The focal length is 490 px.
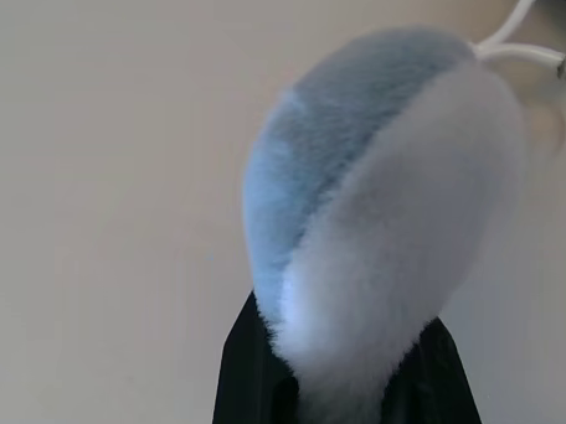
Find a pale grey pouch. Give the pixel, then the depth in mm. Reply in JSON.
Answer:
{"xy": [386, 234], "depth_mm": 85}

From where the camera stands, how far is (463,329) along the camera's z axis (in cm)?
13.0

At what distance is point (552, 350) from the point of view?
11.9 cm

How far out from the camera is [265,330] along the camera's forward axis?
0.299ft

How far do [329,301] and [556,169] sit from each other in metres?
0.087

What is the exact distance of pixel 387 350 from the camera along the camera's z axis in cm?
8.6

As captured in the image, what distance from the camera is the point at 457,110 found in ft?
0.296

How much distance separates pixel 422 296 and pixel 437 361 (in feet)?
0.039

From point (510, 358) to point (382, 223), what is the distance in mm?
66

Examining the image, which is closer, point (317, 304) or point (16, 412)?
point (317, 304)

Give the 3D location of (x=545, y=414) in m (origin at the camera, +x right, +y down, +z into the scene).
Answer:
(0.064, 0.050, 0.115)

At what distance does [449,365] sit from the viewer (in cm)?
8.3

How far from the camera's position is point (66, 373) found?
0.171m

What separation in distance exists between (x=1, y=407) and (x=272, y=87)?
15.3 centimetres

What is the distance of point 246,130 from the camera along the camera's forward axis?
0.175 meters

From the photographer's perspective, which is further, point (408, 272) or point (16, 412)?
point (16, 412)

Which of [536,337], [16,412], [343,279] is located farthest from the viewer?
[16,412]

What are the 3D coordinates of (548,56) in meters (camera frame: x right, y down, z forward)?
(0.074, -0.043, 0.137)
